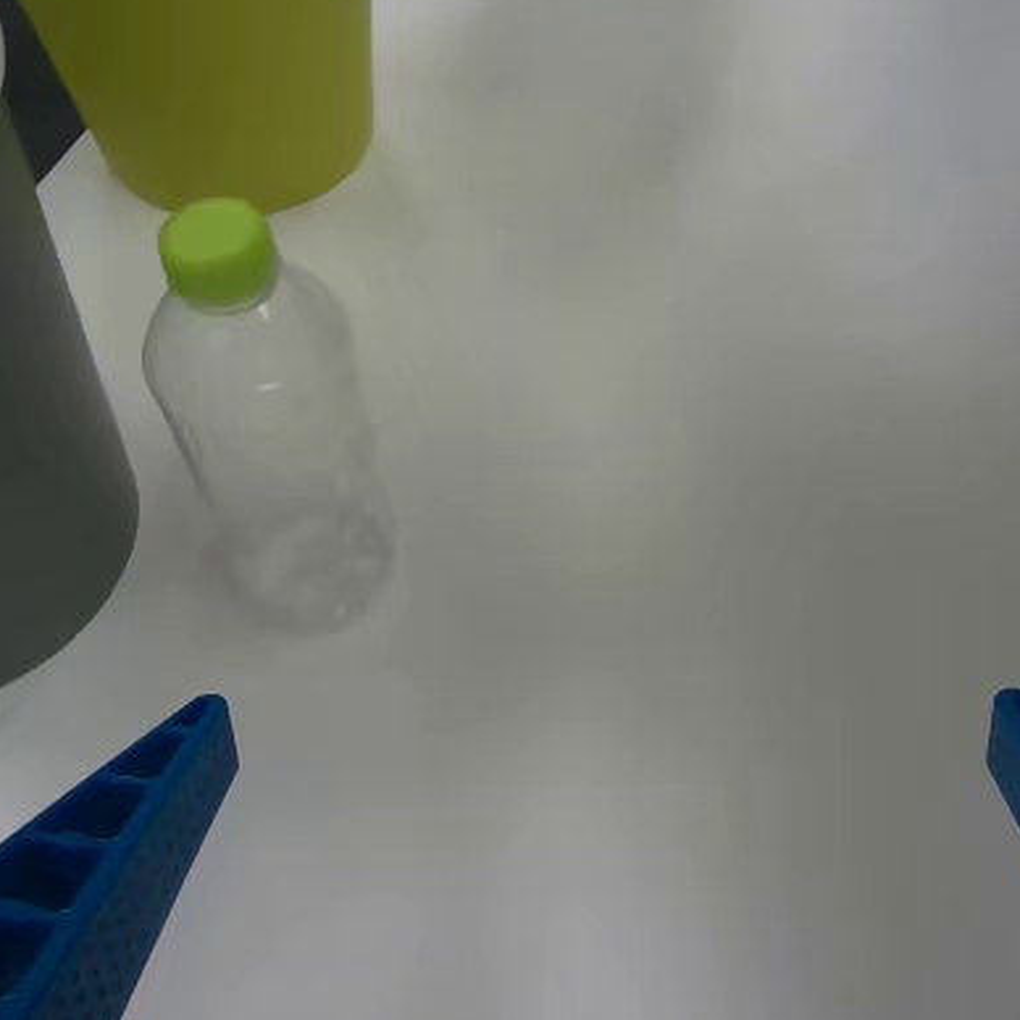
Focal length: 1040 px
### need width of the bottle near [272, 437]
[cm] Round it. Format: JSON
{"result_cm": 6}

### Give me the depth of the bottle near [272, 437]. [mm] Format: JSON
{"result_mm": 327}

